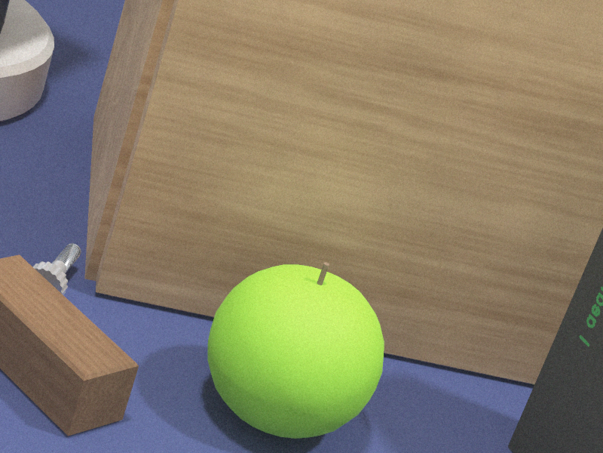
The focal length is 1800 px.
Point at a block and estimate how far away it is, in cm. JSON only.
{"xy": [59, 352], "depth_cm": 73.7}
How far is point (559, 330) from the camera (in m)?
0.80
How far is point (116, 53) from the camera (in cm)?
94.5
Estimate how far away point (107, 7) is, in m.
1.13
